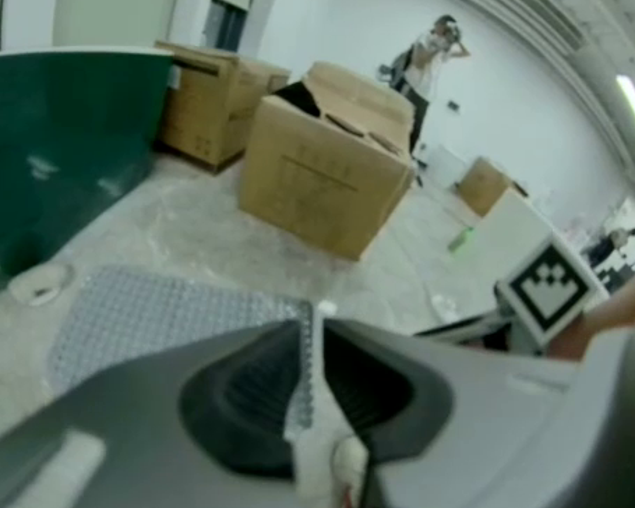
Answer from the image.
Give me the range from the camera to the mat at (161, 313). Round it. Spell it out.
forty-six centimetres

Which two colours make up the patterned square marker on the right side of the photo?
Black and white.

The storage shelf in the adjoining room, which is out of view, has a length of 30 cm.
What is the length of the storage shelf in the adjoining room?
The storage shelf in the adjoining room is 30 cm long.

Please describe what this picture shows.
The picture shows a tilted view past a gripper of an indoor area with cardboard boxes, a large green object, a grey textured sheet on a pale floor, and a person standing in the background.

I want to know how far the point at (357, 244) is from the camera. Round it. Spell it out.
eighty-one centimetres

